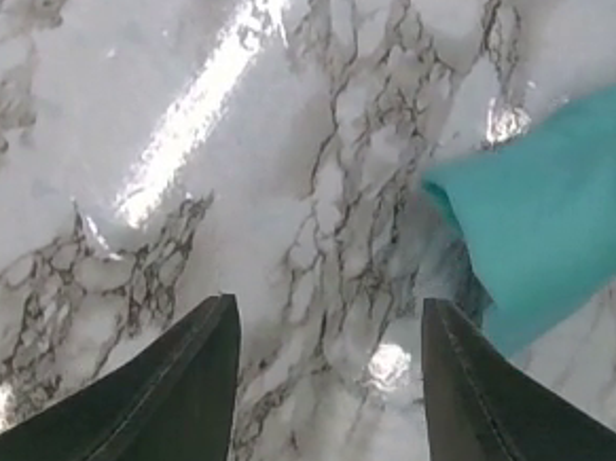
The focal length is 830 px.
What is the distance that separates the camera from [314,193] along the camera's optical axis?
15.22 inches

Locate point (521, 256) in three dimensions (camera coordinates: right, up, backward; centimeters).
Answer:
(8.4, -1.0, -32.2)

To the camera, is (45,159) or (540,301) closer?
(540,301)

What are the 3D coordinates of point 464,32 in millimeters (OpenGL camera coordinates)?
(81, 102, -422)

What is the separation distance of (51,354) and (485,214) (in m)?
0.18

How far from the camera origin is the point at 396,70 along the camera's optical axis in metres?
0.41

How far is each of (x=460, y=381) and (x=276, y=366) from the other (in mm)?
274

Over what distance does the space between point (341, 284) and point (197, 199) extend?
7.6cm

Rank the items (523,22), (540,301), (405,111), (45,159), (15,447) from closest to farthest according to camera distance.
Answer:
(15,447), (540,301), (45,159), (405,111), (523,22)

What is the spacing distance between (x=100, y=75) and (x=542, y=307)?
0.21 meters

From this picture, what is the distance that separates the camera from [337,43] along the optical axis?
40.1cm

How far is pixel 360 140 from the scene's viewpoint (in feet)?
1.30

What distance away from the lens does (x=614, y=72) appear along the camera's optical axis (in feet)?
1.46

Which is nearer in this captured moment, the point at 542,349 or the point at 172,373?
the point at 172,373

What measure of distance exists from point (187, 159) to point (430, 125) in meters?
0.12

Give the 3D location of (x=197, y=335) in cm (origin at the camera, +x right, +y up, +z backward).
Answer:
(-1.6, -1.5, -12.2)

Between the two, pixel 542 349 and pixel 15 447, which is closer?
pixel 15 447

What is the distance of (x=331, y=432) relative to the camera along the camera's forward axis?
0.37 meters

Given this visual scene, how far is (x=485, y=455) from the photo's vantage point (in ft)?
0.26

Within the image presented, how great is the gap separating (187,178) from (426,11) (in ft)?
0.50

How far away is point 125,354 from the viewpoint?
13.94 inches

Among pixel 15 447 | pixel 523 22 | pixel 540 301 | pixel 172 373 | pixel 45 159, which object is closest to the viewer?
pixel 15 447

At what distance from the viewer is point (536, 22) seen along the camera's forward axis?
1.431 ft
